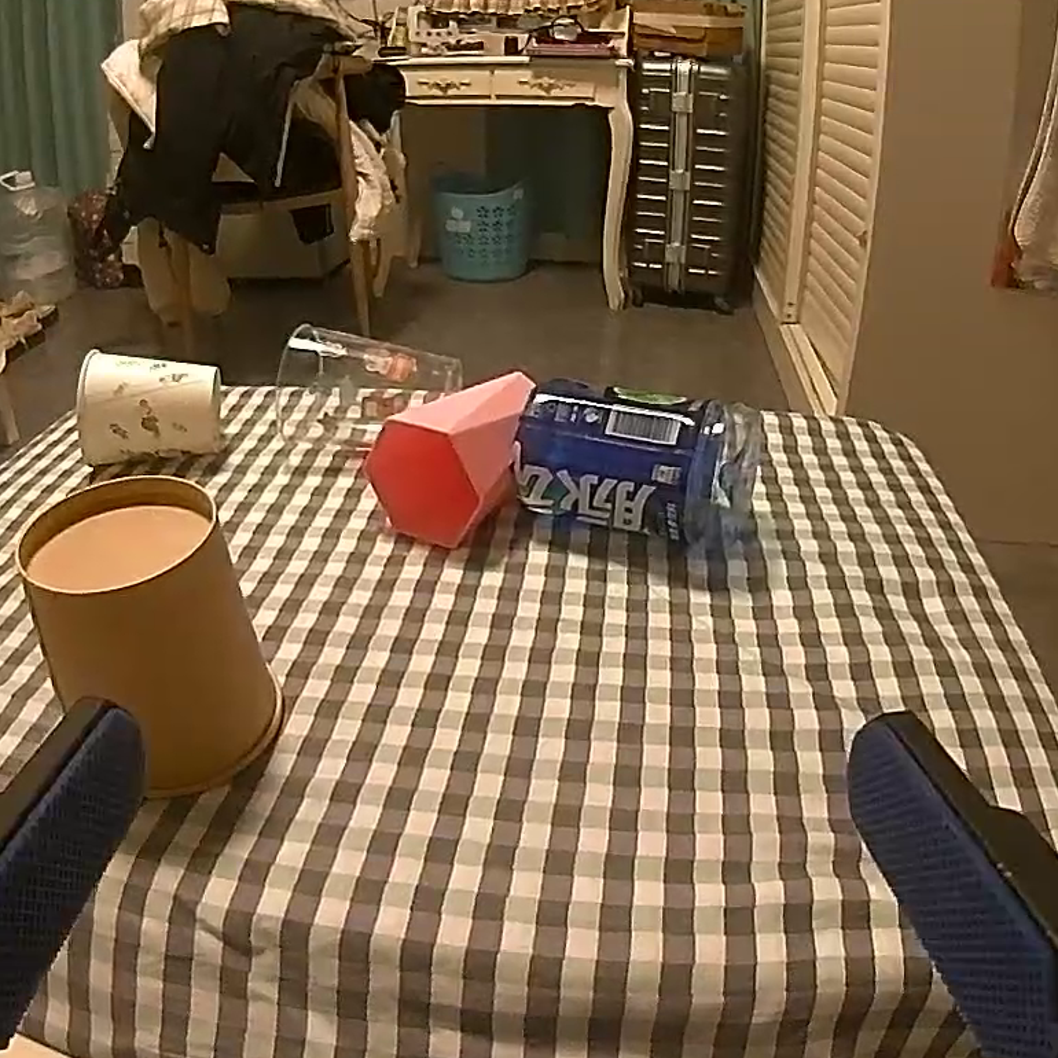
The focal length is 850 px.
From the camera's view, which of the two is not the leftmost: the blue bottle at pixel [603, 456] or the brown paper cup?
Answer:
the blue bottle
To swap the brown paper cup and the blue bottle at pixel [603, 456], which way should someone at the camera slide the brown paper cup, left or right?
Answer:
right
